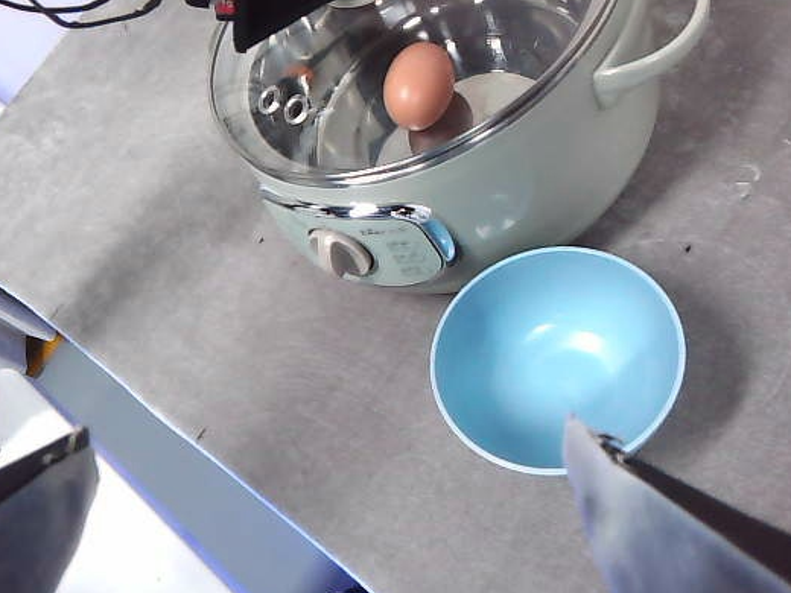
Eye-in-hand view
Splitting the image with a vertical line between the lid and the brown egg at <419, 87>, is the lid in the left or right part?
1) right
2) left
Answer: 2
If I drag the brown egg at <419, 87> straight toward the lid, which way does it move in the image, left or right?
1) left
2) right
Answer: 1
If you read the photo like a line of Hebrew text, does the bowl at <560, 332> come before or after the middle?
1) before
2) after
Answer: 1
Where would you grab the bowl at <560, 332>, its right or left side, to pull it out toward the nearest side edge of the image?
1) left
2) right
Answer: 2
